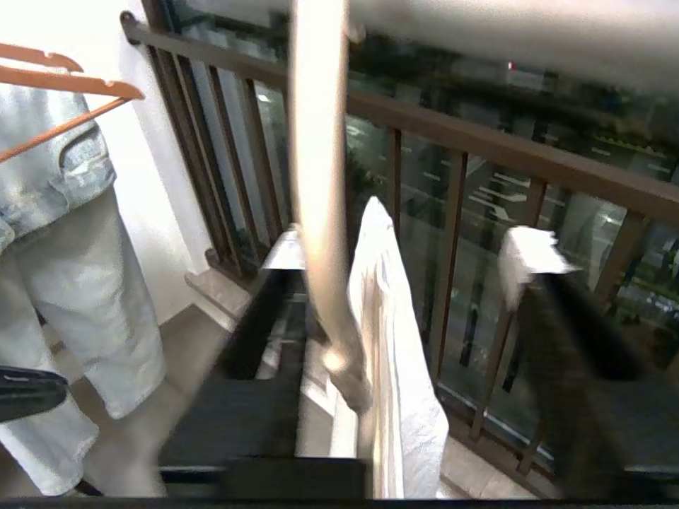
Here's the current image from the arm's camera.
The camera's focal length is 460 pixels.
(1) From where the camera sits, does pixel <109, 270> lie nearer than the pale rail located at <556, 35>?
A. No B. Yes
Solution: A
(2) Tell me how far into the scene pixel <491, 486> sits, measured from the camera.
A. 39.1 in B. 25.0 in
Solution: A
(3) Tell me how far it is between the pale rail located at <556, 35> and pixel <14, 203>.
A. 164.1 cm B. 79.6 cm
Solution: B
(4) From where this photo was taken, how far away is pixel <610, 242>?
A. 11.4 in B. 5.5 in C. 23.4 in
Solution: C
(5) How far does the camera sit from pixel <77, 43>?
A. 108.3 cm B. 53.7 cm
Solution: A
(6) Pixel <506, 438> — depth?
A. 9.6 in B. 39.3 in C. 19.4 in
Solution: B
